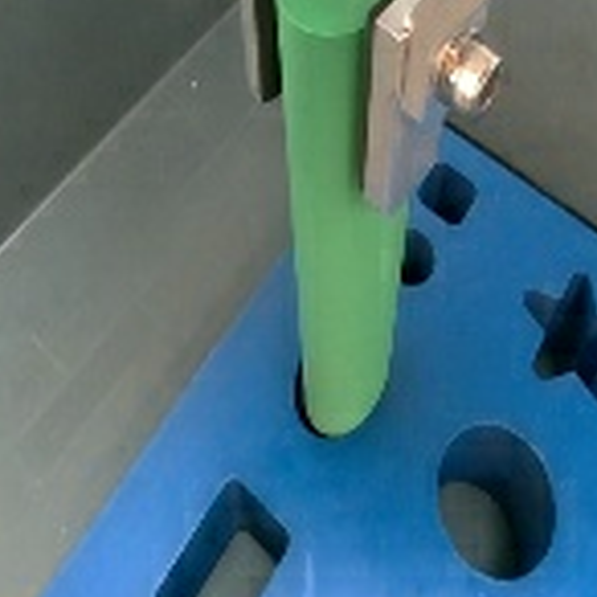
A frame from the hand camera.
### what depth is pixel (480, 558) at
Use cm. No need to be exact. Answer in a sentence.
Its depth is about 27 cm.

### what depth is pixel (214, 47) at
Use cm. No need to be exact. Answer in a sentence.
Its depth is about 40 cm.

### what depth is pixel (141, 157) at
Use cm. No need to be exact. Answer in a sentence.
Its depth is about 36 cm.

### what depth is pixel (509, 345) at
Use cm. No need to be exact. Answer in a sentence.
Its depth is about 26 cm.

